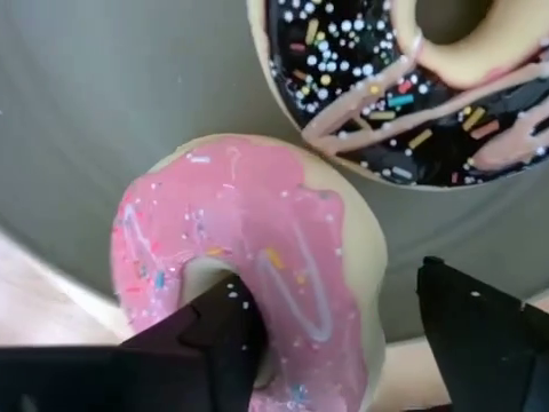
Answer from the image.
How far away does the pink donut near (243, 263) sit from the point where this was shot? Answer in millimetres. 86
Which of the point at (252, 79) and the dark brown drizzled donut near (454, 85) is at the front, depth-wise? dark brown drizzled donut near (454, 85)
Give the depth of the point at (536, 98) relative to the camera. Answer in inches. 2.7
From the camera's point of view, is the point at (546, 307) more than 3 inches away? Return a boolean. true
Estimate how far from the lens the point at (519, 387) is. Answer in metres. 0.058
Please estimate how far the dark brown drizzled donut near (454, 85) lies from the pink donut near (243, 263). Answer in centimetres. 5.8
